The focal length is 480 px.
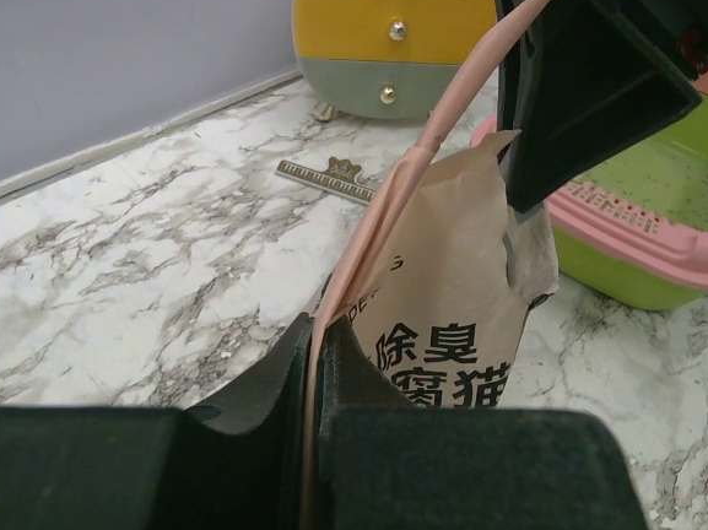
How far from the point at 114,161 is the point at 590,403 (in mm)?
556

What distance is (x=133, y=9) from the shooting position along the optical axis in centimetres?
51.8

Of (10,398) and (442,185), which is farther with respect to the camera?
(10,398)

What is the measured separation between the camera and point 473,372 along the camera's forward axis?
7.76 inches

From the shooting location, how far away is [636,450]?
0.382m

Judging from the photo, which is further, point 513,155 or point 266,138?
point 266,138

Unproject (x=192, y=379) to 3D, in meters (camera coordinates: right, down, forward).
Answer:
(-0.132, 0.093, 0.387)

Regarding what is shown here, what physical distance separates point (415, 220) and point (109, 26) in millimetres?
516

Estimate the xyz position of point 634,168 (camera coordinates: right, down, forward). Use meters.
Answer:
(0.363, -0.124, 0.625)

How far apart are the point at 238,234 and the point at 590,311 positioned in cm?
35.8

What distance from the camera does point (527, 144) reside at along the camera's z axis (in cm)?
20.1

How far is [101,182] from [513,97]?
1.553 feet

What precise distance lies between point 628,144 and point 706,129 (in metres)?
0.564

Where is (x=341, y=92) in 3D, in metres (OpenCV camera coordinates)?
(-0.015, -0.213, 0.592)

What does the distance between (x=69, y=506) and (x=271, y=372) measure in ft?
0.215

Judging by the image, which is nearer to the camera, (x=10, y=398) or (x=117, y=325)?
(x=10, y=398)

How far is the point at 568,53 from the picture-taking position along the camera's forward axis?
174mm

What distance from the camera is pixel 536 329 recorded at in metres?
0.450

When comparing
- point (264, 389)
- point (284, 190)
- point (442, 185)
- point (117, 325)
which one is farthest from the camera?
point (284, 190)

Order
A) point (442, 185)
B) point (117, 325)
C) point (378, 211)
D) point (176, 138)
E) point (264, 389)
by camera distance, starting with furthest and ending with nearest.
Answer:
point (176, 138) → point (117, 325) → point (442, 185) → point (378, 211) → point (264, 389)

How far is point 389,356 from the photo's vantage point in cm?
18.3

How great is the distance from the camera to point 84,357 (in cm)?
39.1

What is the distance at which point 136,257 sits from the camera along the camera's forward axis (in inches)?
18.30
